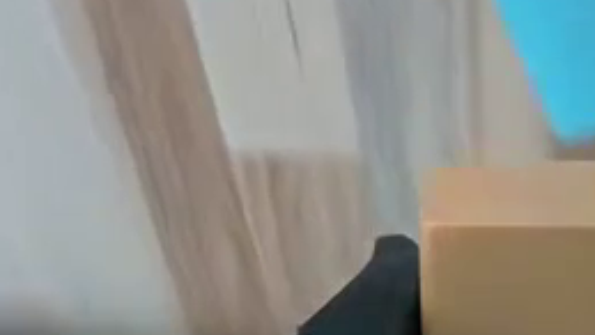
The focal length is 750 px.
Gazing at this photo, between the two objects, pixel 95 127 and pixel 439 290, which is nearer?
pixel 439 290

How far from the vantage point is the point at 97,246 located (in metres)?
0.299

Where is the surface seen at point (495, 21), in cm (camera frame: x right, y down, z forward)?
(5.2, -3.8, 18.8)

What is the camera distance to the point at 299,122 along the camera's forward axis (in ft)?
0.759

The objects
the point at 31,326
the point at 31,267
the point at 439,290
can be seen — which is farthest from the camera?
the point at 31,326

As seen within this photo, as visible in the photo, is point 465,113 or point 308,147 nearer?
point 465,113

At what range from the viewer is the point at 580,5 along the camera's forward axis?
0.162m

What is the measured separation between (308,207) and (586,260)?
18.1cm

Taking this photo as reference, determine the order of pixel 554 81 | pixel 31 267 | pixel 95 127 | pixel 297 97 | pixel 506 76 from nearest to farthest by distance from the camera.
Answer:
pixel 554 81
pixel 506 76
pixel 297 97
pixel 95 127
pixel 31 267

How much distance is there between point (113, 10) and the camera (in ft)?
0.746

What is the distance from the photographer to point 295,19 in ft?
0.685

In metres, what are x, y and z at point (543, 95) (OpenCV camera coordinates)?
(0.062, -0.018, 0.181)

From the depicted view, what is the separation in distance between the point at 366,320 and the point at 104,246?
233 mm

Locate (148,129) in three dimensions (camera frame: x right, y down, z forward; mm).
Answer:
(-46, -12, 253)

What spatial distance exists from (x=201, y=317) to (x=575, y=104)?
0.595 feet

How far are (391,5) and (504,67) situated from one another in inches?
1.37

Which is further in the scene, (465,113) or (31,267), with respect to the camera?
(31,267)

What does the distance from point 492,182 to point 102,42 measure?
0.170m

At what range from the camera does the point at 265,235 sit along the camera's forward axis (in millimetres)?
267

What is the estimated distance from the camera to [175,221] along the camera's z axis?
277mm

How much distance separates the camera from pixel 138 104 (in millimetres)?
247

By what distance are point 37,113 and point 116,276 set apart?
7.5 centimetres

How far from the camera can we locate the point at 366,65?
0.690 ft
